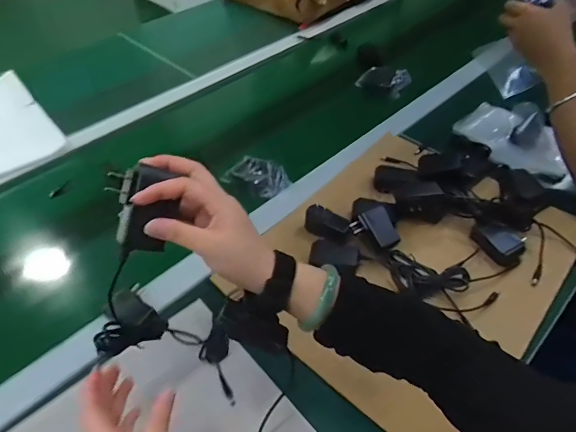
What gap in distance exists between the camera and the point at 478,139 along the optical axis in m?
0.824

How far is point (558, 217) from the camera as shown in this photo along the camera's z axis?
27.66 inches

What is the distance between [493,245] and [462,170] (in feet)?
0.445

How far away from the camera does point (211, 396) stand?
48.9cm

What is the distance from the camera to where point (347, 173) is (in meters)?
0.791

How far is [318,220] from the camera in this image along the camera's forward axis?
66.5cm

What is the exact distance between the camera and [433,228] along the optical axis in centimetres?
68.0

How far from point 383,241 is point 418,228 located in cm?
9.8

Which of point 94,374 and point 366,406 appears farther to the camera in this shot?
point 366,406

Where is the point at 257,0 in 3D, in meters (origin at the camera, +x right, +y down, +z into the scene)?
(-0.097, -0.674, 1.311)

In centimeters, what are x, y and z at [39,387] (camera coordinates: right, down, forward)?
(-40.5, 28.1, 68.3)

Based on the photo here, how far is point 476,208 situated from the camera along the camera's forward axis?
66.0 centimetres

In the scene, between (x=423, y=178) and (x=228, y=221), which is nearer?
(x=228, y=221)

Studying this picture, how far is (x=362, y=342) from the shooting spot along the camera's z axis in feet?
1.477

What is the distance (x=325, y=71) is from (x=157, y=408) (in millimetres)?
1292

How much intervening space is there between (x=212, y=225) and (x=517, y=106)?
2.346 ft

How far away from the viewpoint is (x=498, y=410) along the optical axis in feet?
1.194

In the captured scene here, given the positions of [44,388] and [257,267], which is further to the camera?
[44,388]

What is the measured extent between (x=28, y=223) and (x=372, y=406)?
670 millimetres

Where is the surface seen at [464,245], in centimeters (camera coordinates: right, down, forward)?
(27.4, 4.6, 65.0)

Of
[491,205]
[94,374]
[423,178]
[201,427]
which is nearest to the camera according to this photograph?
[94,374]

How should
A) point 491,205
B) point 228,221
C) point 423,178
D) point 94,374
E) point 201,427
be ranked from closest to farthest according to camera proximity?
1. point 228,221
2. point 94,374
3. point 201,427
4. point 491,205
5. point 423,178

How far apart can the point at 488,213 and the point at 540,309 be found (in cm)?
26.5
